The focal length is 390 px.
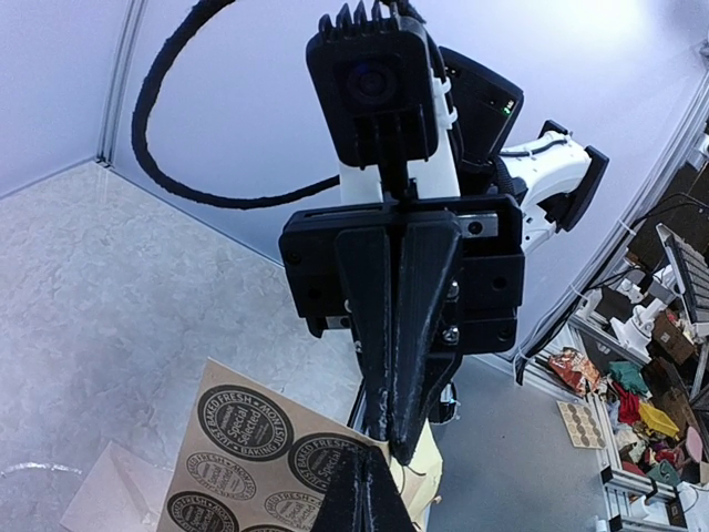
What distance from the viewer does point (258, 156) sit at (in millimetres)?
696

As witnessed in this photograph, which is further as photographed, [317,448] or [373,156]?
[373,156]

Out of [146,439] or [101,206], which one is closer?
[146,439]

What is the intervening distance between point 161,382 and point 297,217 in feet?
1.206

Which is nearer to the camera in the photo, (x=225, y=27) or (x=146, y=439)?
(x=146, y=439)

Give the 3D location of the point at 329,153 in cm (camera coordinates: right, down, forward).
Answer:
(-4.6, -19.7, 66.3)

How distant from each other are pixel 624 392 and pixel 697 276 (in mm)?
2216

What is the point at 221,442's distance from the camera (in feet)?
0.362

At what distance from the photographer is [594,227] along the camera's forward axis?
1.976 ft

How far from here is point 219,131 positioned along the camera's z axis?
689mm

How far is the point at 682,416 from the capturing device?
6.879ft

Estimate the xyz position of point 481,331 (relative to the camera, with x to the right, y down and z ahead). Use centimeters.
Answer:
(5.3, 2.8, 16.0)

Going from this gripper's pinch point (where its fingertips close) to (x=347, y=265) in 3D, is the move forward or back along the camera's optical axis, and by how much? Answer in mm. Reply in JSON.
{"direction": "forward", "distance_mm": 38}

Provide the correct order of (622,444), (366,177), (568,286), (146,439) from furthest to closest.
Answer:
(622,444), (568,286), (146,439), (366,177)

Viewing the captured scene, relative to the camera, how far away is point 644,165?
0.529 metres

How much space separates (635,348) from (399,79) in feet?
4.363

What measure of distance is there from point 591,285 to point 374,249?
0.657 m

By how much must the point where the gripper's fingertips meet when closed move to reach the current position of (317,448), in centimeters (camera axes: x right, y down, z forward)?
(-1.2, 0.1, 1.0)

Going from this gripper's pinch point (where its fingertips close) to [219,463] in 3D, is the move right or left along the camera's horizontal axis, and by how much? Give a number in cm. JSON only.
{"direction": "left", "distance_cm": 4.5}

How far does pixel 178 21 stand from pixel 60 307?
56.2 centimetres

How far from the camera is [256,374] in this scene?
0.494 m

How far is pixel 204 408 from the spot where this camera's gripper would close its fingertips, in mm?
51

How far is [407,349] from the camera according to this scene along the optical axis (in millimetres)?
107

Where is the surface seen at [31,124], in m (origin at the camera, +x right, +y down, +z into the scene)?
(-0.596, -0.261, 0.512)

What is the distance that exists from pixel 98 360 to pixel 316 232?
16.03 inches

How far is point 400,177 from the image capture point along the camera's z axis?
0.146 metres

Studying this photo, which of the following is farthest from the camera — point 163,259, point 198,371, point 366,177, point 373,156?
point 163,259
